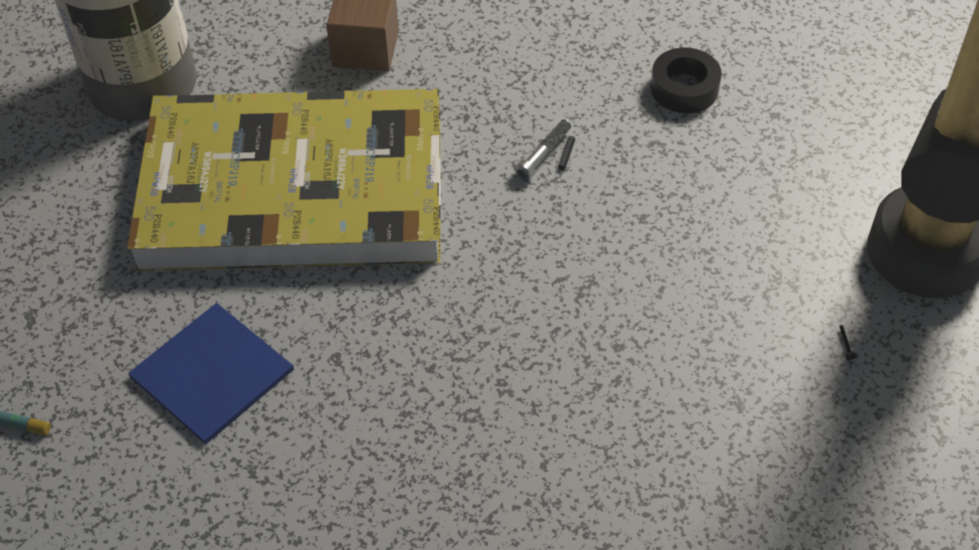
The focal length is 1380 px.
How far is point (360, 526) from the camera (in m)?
0.871
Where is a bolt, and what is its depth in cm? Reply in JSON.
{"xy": [849, 354], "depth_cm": 93.7}
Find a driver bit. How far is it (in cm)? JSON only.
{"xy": [567, 153], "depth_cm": 105.2}
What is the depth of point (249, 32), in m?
1.144
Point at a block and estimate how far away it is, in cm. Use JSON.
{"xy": [362, 33], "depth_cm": 108.4}
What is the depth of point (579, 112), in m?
1.085
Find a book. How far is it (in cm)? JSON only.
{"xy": [289, 180], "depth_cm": 101.0}
